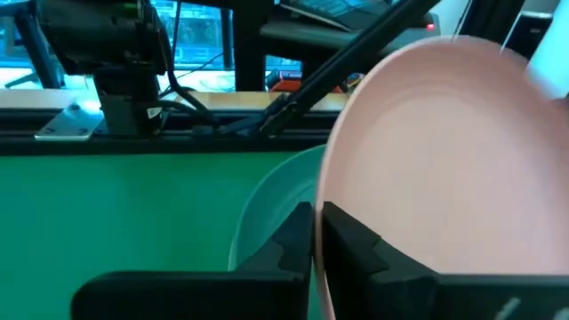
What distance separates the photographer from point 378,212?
13.0cm

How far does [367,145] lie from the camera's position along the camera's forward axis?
130 millimetres

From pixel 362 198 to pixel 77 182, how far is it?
0.825 feet

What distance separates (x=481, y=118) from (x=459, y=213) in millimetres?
51

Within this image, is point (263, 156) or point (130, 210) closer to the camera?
point (130, 210)

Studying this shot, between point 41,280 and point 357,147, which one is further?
point 41,280

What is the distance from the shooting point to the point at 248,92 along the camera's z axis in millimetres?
426

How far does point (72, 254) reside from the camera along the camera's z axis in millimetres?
196

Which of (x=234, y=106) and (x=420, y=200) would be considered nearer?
(x=420, y=200)

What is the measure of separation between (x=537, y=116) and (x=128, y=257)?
26.5cm

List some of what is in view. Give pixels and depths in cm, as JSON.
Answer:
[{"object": "teal-grey plate", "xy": [271, 213], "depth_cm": 19.2}, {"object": "pink plate", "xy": [444, 160], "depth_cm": 14.1}]

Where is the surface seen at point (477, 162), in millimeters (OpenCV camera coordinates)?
(98, 0, 146)

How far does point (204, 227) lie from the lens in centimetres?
22.4

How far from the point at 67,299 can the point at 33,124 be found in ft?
0.732

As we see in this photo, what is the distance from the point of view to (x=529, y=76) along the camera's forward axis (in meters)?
0.149

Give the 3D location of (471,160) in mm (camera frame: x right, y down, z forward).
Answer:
(94, -1, 146)

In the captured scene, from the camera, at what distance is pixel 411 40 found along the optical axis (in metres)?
0.535

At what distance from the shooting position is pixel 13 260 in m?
0.189
